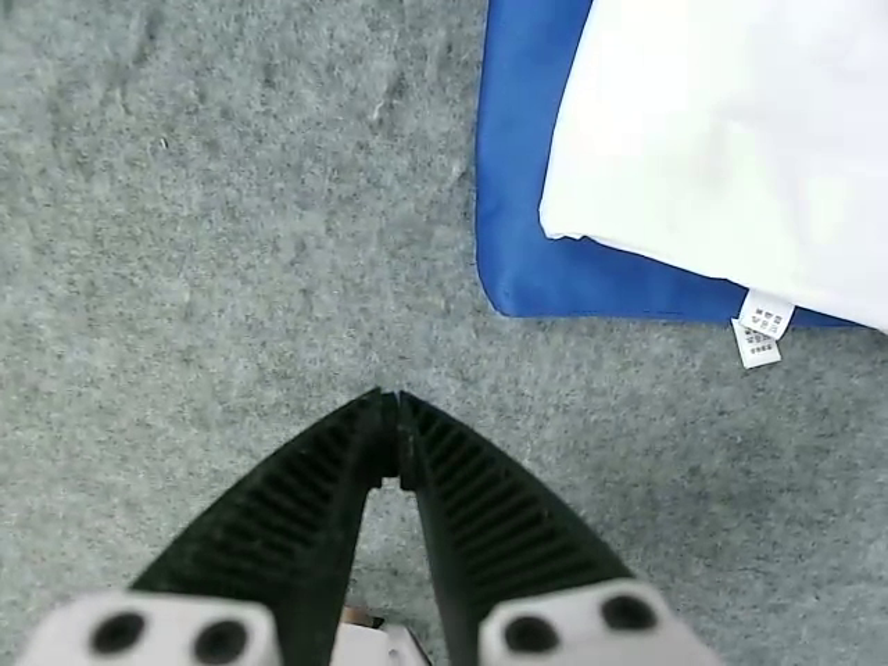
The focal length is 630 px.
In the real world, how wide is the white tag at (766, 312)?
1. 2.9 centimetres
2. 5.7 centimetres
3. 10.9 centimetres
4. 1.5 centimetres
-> 4
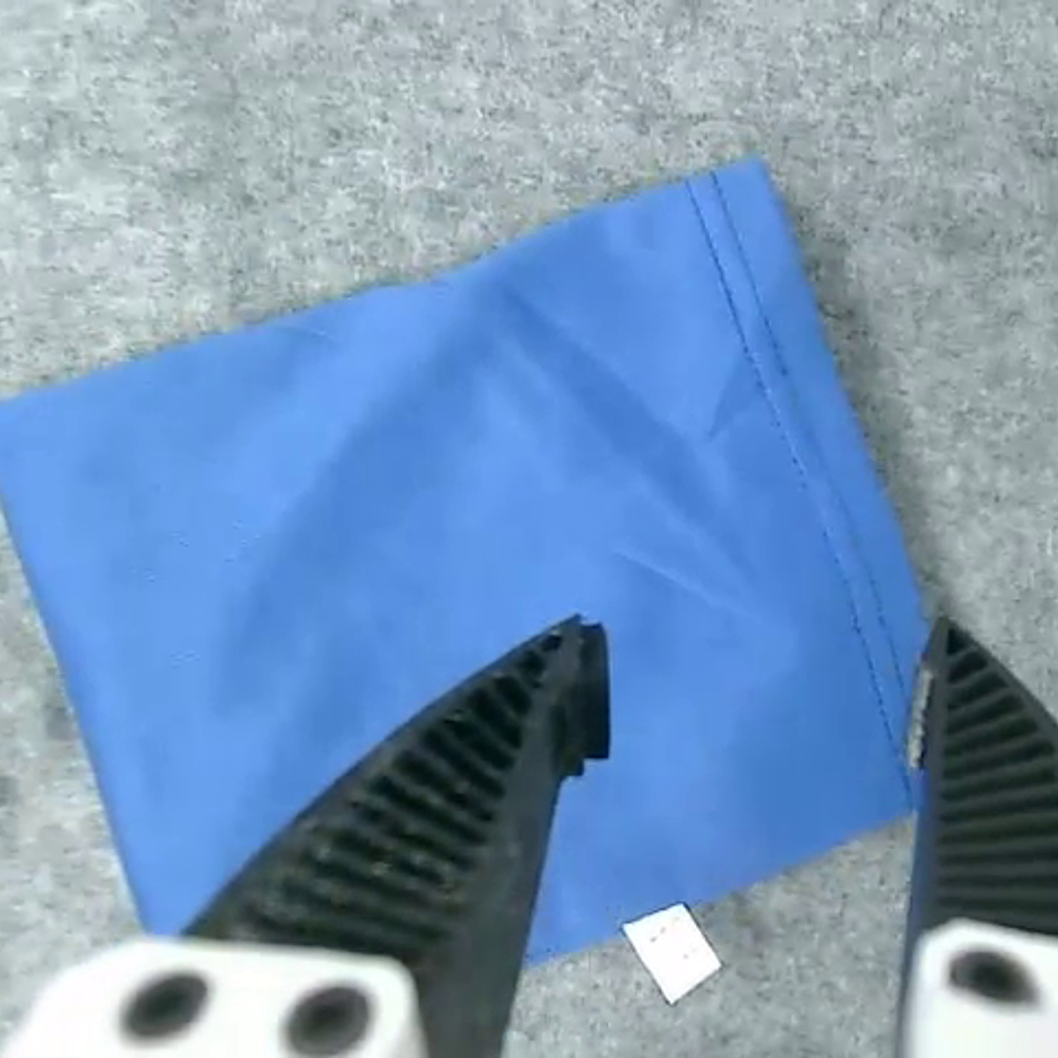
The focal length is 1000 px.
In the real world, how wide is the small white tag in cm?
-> 1.3 centimetres.
